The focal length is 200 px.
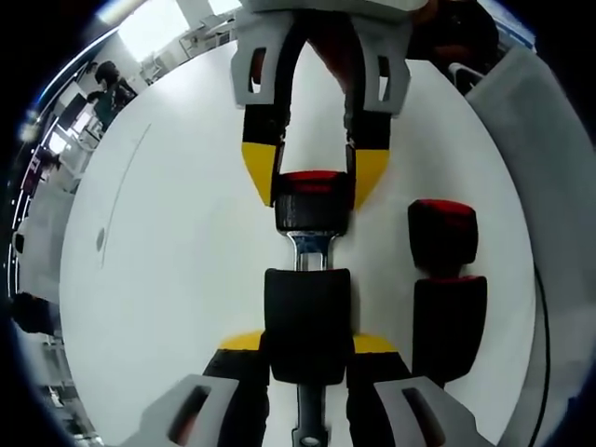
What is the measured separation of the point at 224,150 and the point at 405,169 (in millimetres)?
179

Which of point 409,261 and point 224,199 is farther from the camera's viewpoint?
point 224,199

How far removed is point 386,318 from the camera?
0.122 meters

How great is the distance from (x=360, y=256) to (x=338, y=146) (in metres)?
0.099

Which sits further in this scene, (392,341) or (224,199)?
(224,199)

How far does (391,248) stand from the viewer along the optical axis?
0.134m

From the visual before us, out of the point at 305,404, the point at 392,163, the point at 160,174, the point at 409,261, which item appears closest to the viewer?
the point at 305,404

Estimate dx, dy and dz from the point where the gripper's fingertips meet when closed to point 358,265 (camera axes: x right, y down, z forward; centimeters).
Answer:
(3.2, -3.8, 1.9)

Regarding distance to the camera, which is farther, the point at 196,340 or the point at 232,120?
the point at 232,120

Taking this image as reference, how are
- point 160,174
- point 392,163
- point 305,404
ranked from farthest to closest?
point 160,174
point 392,163
point 305,404

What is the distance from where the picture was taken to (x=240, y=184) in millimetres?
166

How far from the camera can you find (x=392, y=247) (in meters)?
0.134

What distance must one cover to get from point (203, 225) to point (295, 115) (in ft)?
0.476

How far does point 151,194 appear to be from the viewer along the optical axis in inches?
7.38

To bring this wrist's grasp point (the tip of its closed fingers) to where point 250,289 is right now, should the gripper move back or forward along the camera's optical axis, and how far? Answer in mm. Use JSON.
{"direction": "forward", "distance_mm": 25}

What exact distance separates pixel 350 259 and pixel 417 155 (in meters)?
0.116

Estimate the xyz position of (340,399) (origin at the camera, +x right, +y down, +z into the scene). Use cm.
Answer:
(2.5, 12.1, 10.8)

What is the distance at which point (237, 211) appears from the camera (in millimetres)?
159

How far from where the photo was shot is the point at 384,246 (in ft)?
0.442

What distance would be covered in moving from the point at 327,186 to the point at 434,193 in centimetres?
9.7

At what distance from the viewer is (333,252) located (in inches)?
5.46

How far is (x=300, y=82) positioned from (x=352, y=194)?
0.635 feet

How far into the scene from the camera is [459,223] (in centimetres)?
10.0

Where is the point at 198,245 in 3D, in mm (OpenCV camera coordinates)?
(-96, 7, 156)

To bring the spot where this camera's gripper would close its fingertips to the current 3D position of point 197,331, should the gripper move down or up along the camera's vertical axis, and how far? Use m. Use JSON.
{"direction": "down", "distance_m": 0.022}

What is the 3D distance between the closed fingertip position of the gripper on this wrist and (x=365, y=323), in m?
0.038

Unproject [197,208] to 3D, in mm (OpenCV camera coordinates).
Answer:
(-104, -28, 167)
